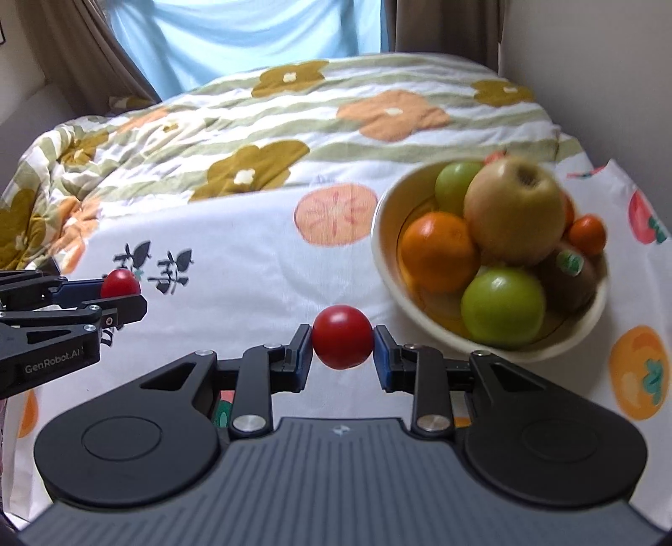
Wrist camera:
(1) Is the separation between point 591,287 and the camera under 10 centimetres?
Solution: no
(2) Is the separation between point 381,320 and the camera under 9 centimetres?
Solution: no
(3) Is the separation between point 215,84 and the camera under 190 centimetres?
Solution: yes
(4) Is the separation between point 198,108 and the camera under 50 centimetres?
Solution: no
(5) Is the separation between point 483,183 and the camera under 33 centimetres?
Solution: yes
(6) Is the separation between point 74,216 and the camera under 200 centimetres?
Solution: yes
